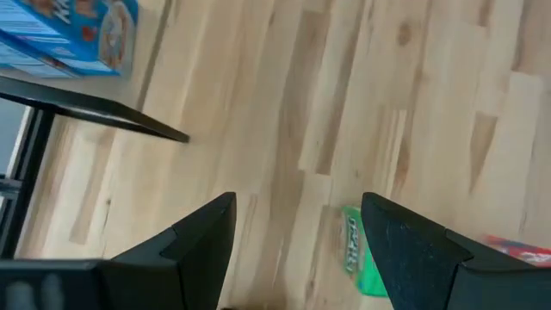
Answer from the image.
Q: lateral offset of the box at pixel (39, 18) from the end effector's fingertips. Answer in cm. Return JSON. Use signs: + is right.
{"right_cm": -23.1}
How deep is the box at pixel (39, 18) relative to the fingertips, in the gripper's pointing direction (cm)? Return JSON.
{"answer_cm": 18.7}
